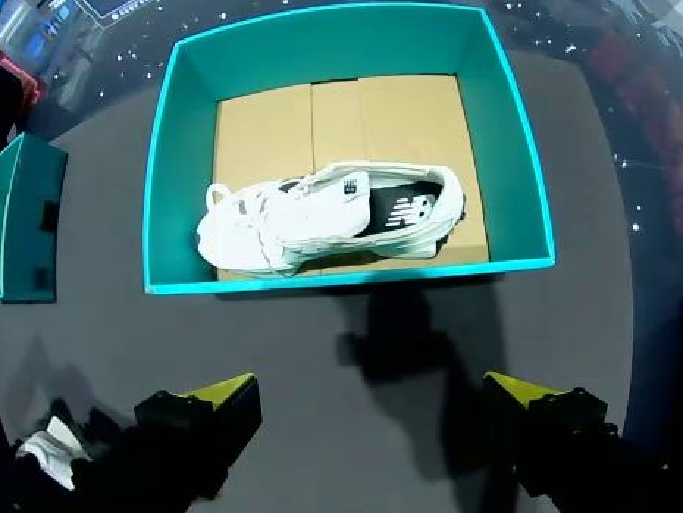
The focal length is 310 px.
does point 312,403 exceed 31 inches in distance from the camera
Nope

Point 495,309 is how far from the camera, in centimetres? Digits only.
35.5

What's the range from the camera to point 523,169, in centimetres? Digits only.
24.8

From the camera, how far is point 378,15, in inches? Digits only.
10.8

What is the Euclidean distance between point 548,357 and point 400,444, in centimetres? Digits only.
23.4

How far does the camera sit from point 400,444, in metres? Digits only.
0.346

